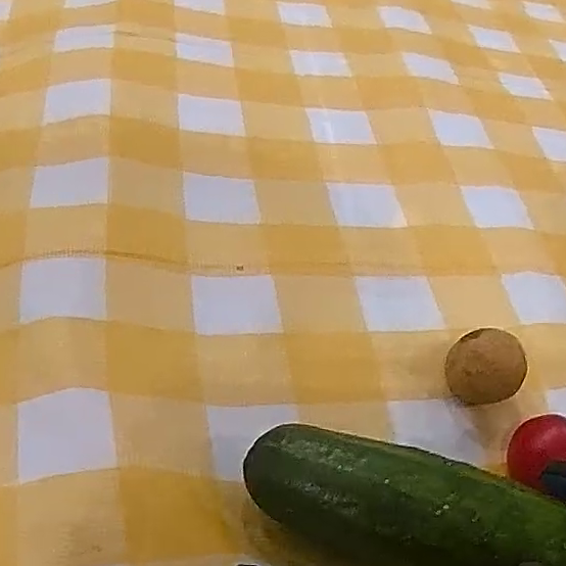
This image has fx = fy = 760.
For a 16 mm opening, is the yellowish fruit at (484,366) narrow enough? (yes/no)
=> No.
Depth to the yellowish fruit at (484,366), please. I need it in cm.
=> Approx. 26.5 cm.
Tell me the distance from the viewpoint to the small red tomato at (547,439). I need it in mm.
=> Approx. 247 mm.
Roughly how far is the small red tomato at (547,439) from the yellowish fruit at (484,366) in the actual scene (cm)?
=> Approx. 3.6 cm.
